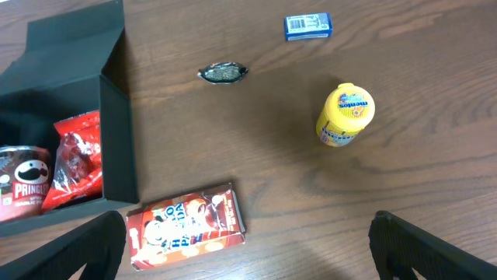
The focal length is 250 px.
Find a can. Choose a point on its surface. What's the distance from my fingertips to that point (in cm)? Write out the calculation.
Where the fingertips would meet: at (245, 231), depth ≈ 9.5 cm
Can: at (347, 113), depth ≈ 29.2 cm
Forward = object depth - fingertip depth = 29.2 - 9.5 = 19.7 cm
Right of the fingertips ≈ 11.8 cm
Down from the fingertips ≈ -6.4 cm
Total distance = sqrt(forward^2 + right^2 + down^2) = sqrt(19.7^2 + 11.8^2 + (-6.4)^2) = 23.8 cm
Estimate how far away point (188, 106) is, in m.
0.418
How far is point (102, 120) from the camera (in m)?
0.334
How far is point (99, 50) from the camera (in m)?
0.405
